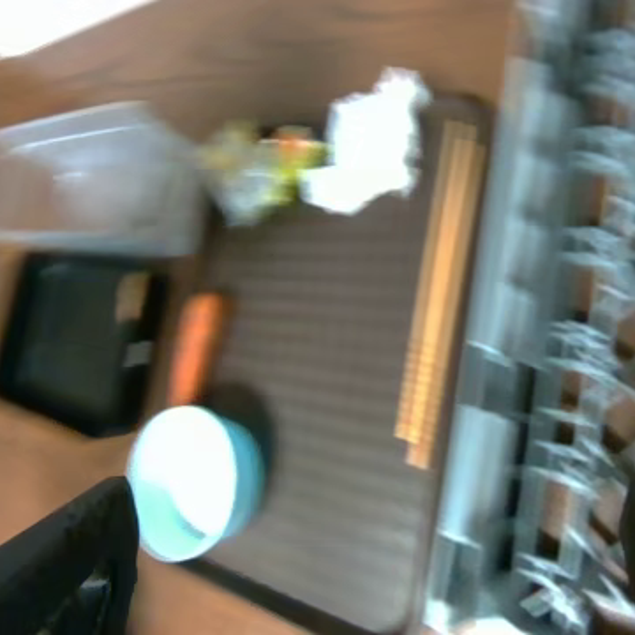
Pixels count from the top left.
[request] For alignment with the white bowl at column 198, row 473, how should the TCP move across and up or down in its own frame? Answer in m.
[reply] left by 0.165 m; down by 0.260 m
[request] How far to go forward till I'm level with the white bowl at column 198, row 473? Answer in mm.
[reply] 321 mm
